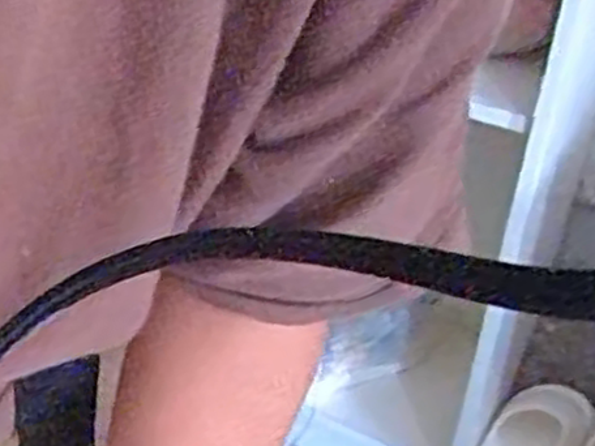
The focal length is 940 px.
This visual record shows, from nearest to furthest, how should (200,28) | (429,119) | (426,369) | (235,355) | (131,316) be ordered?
(200,28) → (429,119) → (131,316) → (235,355) → (426,369)

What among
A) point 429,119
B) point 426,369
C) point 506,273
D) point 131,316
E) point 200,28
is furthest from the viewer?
point 426,369

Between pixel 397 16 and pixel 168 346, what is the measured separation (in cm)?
15.8

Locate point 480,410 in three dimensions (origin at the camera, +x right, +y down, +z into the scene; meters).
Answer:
(0.240, 0.246, 1.252)

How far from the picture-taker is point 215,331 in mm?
323

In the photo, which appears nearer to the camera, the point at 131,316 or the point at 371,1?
the point at 371,1

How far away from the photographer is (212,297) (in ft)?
1.059

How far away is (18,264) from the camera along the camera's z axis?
0.241 metres

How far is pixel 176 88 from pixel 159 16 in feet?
0.059

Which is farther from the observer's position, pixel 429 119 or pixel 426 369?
pixel 426 369

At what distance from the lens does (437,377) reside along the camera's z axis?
4.243 feet

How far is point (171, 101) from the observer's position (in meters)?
0.210

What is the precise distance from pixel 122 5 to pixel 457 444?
1.146 m

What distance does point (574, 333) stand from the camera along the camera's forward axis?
52.10 inches

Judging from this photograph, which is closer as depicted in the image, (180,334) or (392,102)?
(392,102)

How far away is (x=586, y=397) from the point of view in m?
1.316

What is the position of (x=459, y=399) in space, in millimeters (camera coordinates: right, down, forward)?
(215, 235, 1264)

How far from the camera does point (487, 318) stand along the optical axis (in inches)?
48.24

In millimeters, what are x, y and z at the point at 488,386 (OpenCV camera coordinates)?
(250, 215, 1249)

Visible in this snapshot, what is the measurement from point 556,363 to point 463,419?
195mm

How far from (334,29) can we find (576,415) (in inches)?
45.63

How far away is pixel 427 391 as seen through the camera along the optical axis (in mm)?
1301

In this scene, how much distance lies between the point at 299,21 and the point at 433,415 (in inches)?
44.38
